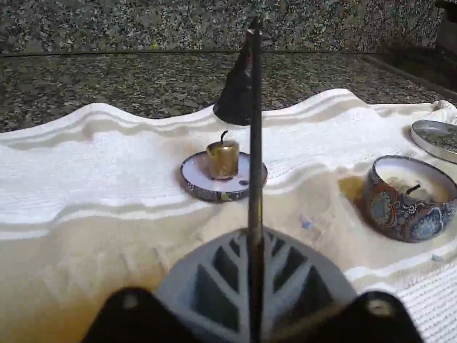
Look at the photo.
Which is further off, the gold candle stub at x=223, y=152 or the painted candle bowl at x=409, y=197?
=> gold candle stub
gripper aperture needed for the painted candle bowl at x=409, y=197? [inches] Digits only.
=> 2.2
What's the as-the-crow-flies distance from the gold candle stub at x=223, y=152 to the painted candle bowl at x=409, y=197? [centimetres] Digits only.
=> 12.1
